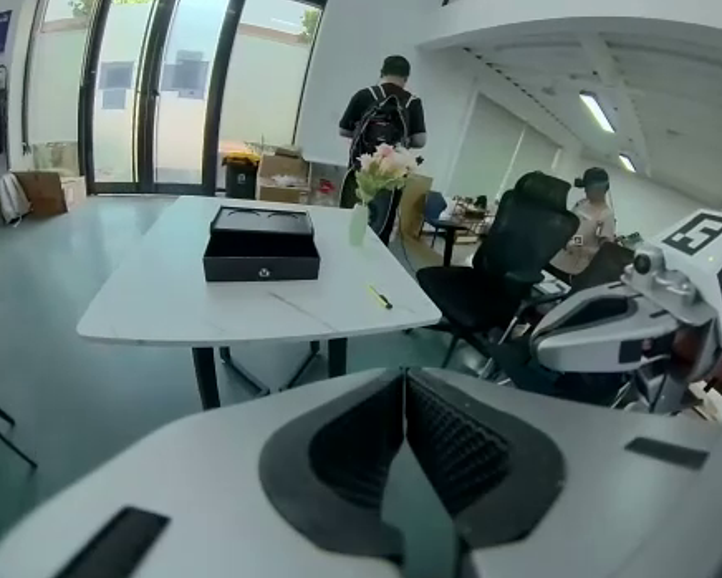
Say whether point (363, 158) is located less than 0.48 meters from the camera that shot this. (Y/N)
N
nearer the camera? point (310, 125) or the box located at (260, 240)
the box located at (260, 240)
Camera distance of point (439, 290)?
1.24 meters
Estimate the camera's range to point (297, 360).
1.30 meters
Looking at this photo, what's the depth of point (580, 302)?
0.16 meters
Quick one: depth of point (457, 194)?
3.81 meters
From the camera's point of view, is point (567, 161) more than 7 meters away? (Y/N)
N
